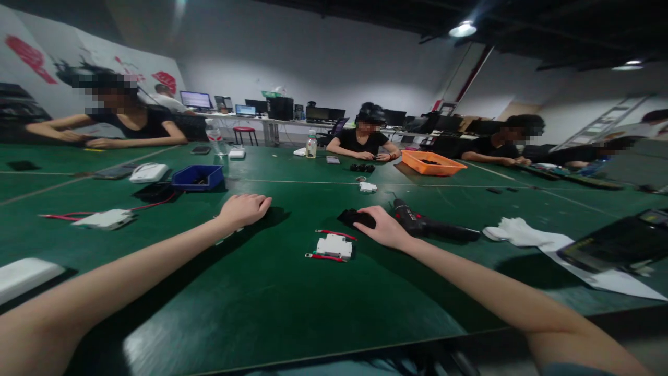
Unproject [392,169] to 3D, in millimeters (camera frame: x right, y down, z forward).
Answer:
(361, -161, 965)

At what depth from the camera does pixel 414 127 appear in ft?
10.630

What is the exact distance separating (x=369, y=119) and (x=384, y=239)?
1.082m

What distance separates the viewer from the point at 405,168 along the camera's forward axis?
103.2 cm

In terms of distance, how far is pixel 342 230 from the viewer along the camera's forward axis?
425mm

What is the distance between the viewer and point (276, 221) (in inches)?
17.46

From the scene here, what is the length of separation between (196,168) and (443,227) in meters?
0.845

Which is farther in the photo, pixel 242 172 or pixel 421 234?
pixel 242 172

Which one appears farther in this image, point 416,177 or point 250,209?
point 416,177

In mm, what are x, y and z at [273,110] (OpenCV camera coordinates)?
(-1020, -1885, 2885)

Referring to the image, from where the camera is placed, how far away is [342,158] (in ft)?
3.400

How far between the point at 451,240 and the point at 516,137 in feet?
6.042

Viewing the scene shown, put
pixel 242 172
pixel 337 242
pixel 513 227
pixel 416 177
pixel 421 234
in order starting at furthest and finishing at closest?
1. pixel 416 177
2. pixel 242 172
3. pixel 513 227
4. pixel 421 234
5. pixel 337 242

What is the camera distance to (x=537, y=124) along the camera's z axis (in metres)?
1.245

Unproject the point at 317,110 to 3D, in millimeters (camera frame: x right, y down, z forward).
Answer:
(-285, -2220, 3395)

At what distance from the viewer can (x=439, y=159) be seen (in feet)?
3.588

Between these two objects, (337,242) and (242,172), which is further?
(242,172)

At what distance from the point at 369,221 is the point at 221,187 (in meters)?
0.549

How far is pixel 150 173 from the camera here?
0.588 m

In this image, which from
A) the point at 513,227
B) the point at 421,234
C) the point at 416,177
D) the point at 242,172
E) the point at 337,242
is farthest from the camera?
the point at 416,177

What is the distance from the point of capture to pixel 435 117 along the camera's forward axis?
3.073 meters

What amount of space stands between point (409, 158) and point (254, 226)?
3.382 ft

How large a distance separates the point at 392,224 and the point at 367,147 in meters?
1.184
